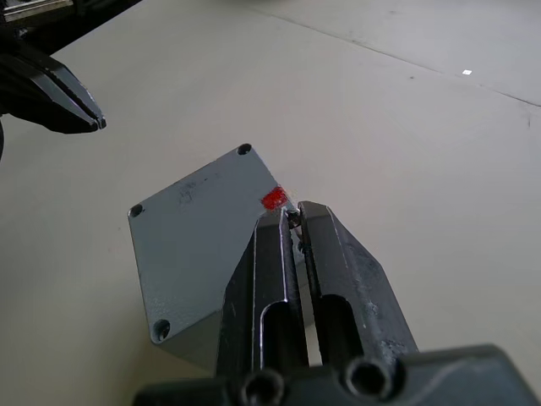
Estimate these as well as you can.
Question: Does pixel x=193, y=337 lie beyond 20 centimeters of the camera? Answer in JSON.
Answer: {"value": false}

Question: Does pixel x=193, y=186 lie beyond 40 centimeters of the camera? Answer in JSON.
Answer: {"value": false}

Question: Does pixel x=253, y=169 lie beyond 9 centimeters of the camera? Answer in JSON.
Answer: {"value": true}

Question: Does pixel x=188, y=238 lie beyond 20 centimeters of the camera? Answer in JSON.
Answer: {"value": false}

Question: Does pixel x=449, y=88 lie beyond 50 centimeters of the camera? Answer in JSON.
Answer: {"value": false}

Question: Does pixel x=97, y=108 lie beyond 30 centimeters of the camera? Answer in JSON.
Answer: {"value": false}

